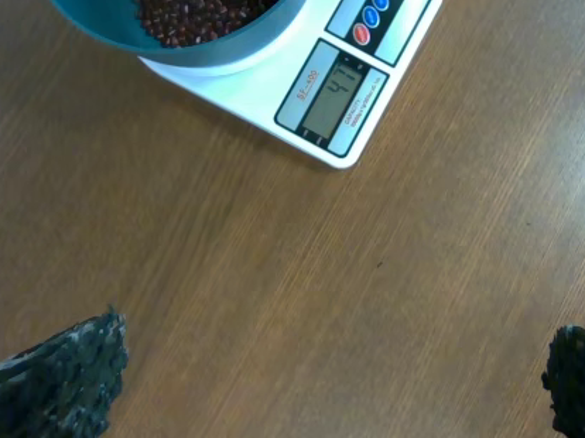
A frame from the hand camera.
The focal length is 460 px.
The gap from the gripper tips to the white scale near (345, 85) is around 9.6 inches.
